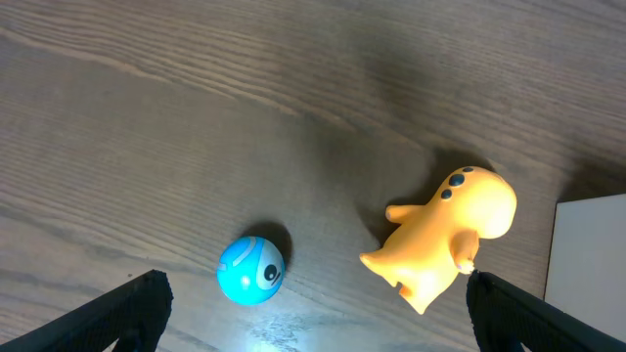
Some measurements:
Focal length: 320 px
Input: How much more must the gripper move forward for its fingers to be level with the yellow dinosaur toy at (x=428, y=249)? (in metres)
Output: 0.134 metres
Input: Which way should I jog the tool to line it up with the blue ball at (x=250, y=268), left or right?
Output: Left
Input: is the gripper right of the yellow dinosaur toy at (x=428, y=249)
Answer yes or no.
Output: No
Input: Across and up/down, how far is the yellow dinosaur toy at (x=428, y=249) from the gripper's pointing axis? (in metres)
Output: Right 0.093 metres, down 0.095 metres
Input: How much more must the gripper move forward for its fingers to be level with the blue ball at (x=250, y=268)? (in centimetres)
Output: 13.1 centimetres
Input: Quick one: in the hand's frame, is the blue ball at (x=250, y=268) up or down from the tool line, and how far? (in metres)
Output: Down 0.111 metres
